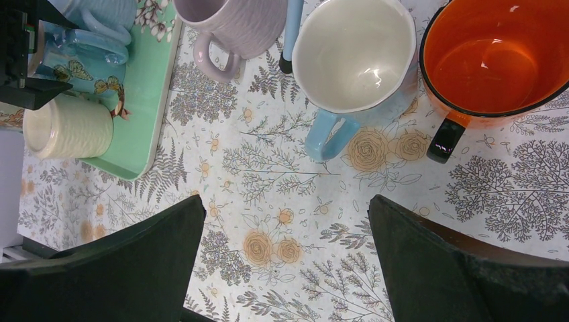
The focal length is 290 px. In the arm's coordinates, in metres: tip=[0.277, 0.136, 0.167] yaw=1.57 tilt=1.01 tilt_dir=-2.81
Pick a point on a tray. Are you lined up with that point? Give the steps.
Tray: at (127, 160)
Going straight down, the gripper lands at: (362, 189)
Error right in the picture ≈ -0.369 m
Error up in the picture ≈ 0.042 m
Picture right, in the arm's axes = (cos(yaw), sin(yaw)) = (cos(1.57), sin(1.57)) = (0.001, 1.000)
Picture up, in the arm's axes = (-sin(yaw), cos(yaw)) = (-1.000, 0.001)
Move = error right * picture right + error up * picture up = -0.369 * (0.001, 1.000) + 0.042 * (-1.000, 0.001) = (-0.042, -0.369) m
Target = tip + move = (0.277, 0.136) + (-0.042, -0.369) = (0.235, -0.233) m
Length of the move = sqrt((-0.042)^2 + (-0.369)^2) = 0.371 m
Lined up (within 0.02 m)? 0.371 >= 0.02, so no
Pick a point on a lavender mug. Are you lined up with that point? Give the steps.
Lavender mug: at (239, 23)
Going straight down, the gripper lands at: (362, 189)
Error right in the picture ≈ -0.106 m
Error up in the picture ≈ 0.170 m
Picture right, in the arm's axes = (cos(yaw), sin(yaw)) = (cos(1.57), sin(1.57)) = (0.001, 1.000)
Picture up, in the arm's axes = (-sin(yaw), cos(yaw)) = (-1.000, 0.001)
Move = error right * picture right + error up * picture up = -0.106 * (0.001, 1.000) + 0.170 * (-1.000, 0.001) = (-0.170, -0.106) m
Target = tip + move = (0.277, 0.136) + (-0.170, -0.106) = (0.107, 0.030) m
Length of the move = sqrt((-0.170)^2 + (-0.106)^2) = 0.200 m
Lined up (within 0.02 m)? 0.200 >= 0.02, so no
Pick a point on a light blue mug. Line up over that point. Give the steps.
Light blue mug: at (84, 56)
Going straight down, the gripper lands at: (362, 189)
Error right in the picture ≈ -0.367 m
Error up in the picture ≈ 0.185 m
Picture right, in the arm's axes = (cos(yaw), sin(yaw)) = (cos(1.57), sin(1.57)) = (0.001, 1.000)
Picture up, in the arm's axes = (-sin(yaw), cos(yaw)) = (-1.000, 0.001)
Move = error right * picture right + error up * picture up = -0.367 * (0.001, 1.000) + 0.185 * (-1.000, 0.001) = (-0.185, -0.367) m
Target = tip + move = (0.277, 0.136) + (-0.185, -0.367) = (0.092, -0.231) m
Length of the move = sqrt((-0.185)^2 + (-0.367)^2) = 0.411 m
Lined up before the move (within 0.02 m)? 0.411 >= 0.02, so no
